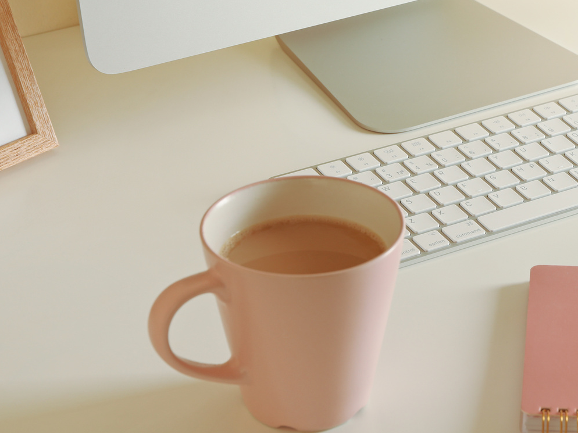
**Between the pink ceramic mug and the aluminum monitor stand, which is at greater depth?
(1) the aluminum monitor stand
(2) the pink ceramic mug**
(1) the aluminum monitor stand

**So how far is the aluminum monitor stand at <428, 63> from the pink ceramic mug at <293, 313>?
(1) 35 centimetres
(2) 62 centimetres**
(1) 35 centimetres

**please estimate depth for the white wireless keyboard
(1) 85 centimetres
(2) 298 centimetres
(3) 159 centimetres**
(1) 85 centimetres

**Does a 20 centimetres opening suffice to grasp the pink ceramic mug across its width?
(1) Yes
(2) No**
(1) Yes

